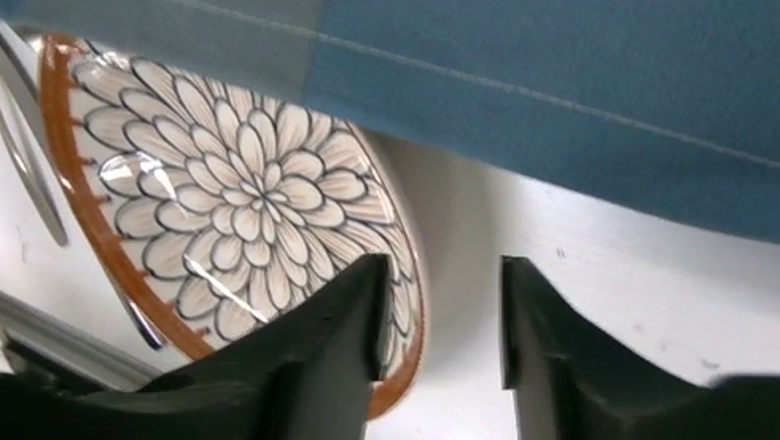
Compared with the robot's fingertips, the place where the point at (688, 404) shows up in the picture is lower.
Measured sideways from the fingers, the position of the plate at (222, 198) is 11.0 cm to the left.
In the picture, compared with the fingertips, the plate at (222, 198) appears higher.
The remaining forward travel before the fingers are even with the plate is 10.3 cm.
